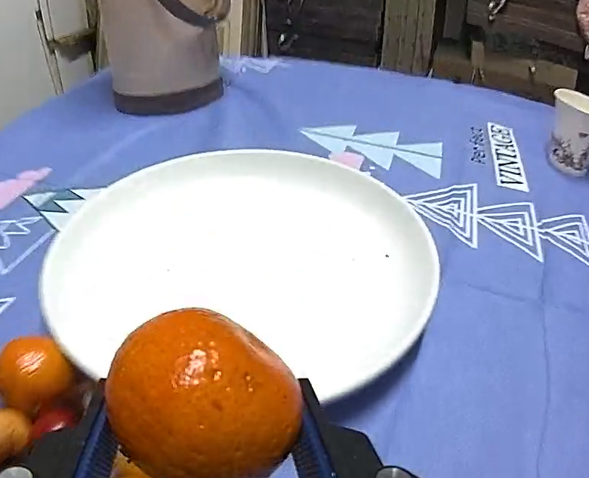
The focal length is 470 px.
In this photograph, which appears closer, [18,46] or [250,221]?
[250,221]

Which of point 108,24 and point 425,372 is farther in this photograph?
point 108,24

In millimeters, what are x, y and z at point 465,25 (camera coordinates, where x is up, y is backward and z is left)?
(686, -1319, -578)

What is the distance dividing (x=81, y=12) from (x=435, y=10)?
4.173ft

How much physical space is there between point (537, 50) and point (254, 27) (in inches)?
35.84

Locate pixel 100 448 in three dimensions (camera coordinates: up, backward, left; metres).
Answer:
(-0.045, -0.086, 0.041)

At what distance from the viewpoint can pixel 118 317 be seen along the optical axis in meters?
0.277

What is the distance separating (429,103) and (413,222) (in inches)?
14.02

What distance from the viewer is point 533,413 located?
0.769 ft

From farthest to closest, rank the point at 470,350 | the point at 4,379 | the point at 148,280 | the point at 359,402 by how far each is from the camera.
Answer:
the point at 148,280 → the point at 470,350 → the point at 359,402 → the point at 4,379

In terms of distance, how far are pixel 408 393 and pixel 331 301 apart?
8.0cm

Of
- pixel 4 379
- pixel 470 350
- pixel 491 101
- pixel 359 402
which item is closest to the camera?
pixel 4 379

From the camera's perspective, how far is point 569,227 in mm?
389

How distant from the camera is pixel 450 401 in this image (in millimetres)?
244

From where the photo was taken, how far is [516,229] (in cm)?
38.4

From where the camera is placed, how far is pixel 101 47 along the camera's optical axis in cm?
153.9

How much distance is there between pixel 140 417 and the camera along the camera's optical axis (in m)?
0.092

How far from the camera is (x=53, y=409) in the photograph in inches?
7.78

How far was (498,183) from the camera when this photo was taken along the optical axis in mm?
447

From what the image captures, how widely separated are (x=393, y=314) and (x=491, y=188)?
0.235 meters

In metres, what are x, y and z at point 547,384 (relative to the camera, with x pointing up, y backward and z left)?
(-0.085, -0.250, -0.163)

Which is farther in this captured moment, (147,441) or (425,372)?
(425,372)

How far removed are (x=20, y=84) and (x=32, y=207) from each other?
128.7 cm
